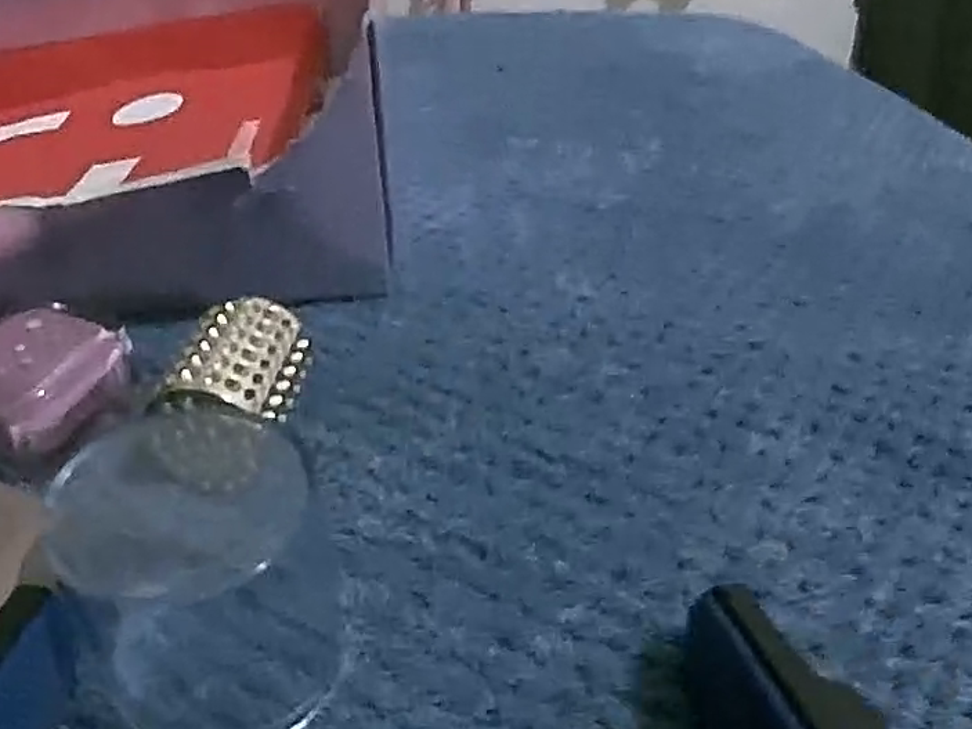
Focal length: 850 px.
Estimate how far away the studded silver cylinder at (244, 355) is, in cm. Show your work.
True size ≈ 2.3 cm
Opposite edges: (188, 344), (307, 369)
Size in the image = √((307 − 188)² + (369 − 344)²) = 122 px
Distance = focal length × true size / size in the image = 850 × 2.3 / 122 = 16.0 cm
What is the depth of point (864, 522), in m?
0.130
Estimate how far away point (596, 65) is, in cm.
37.4
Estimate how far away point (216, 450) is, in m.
0.113
